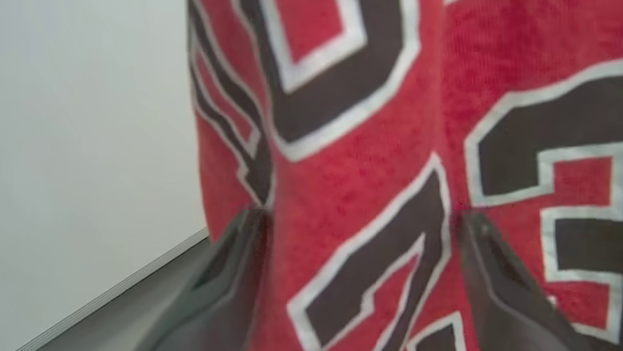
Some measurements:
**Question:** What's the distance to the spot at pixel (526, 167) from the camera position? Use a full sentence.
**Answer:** Looking through the camera, the spot at pixel (526, 167) is about 11.4cm away.

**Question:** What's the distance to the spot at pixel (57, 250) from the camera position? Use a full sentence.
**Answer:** Looking through the camera, the spot at pixel (57, 250) is about 55.3cm away.

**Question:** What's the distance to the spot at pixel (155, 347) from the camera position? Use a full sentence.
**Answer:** Looking through the camera, the spot at pixel (155, 347) is about 7.4cm away.

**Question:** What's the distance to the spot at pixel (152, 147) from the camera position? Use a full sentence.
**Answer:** Looking through the camera, the spot at pixel (152, 147) is about 59.4cm away.

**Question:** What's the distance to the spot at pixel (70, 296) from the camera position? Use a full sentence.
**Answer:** Looking through the camera, the spot at pixel (70, 296) is about 58.8cm away.

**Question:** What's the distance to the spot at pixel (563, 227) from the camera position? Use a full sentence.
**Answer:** Looking through the camera, the spot at pixel (563, 227) is about 11.8cm away.

